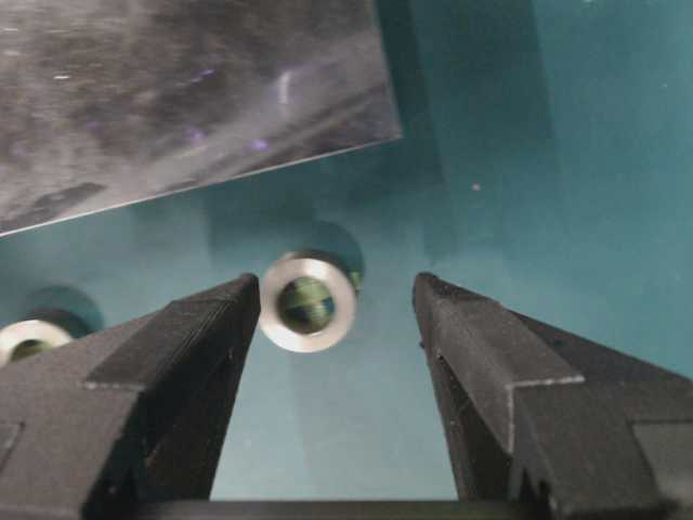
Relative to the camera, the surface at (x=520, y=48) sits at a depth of 168 millimetres.
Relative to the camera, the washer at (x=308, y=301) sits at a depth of 184 millimetres.
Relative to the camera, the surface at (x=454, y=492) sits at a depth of 197 millimetres.
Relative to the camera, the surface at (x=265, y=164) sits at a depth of 152 millimetres.
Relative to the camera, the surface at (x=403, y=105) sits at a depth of 172 millimetres.
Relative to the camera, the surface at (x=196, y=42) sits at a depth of 146 millimetres.
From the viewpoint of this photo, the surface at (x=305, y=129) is 150 millimetres away.
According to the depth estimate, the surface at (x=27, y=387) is 90 millimetres from the camera.
